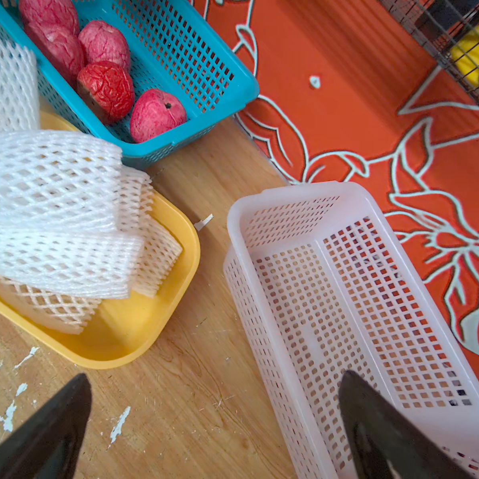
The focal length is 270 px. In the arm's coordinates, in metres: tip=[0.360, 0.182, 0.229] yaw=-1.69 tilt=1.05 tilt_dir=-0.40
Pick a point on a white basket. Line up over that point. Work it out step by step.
White basket: pixel (339, 290)
Going straight down, the gripper lands at: (124, 394)
Offset right in the image ~ 0.314 m
Offset up in the image ~ 0.142 m
Image right, in the arm's axes = (cos(yaw), sin(yaw)) = (cos(-1.69), sin(-1.69)) = (-0.119, -0.993)
Image up, in the arm's axes = (-sin(yaw), cos(yaw)) = (0.993, -0.119)
Move = offset right * image right + offset up * image up = 0.314 * (-0.119, -0.993) + 0.142 * (0.993, -0.119) = (0.104, -0.329) m
Goal = tip + move = (0.360, 0.182) + (0.104, -0.329) = (0.464, -0.147) m
Length of the move = sqrt(0.104**2 + (-0.329)**2) = 0.345 m
Lined up to begin with (within 0.02 m)? 0.345 >= 0.02, so no
